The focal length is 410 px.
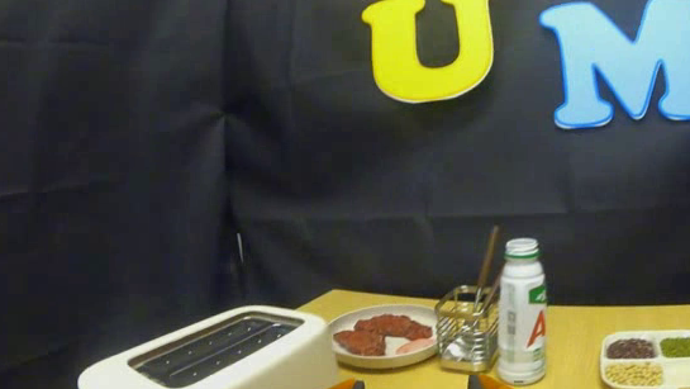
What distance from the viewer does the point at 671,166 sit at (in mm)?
586

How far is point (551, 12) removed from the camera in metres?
0.71

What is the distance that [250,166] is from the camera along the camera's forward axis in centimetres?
114.0

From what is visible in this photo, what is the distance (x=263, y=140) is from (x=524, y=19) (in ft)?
2.42

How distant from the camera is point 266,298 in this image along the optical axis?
1.12 meters

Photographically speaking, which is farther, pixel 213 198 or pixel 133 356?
pixel 213 198

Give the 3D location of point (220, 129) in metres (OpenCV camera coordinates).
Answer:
(-0.370, -0.218, 1.174)

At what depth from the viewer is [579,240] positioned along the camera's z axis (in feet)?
2.24

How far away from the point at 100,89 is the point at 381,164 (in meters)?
0.72

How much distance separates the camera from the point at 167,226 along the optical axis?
3.281 feet

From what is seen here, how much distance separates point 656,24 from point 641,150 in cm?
31.3

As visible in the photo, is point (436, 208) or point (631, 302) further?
point (436, 208)

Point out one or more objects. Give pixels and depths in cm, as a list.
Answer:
- white toaster [207,380]: 25.2 cm
- white bottle [523,311]: 42.0 cm

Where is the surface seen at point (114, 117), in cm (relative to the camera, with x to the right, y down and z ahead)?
(-57.0, -21.8, 88.4)

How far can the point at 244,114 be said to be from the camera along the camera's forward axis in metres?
1.16

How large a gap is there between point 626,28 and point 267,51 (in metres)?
0.92

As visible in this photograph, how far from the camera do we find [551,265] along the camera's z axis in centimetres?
71.3

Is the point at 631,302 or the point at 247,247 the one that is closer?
the point at 631,302
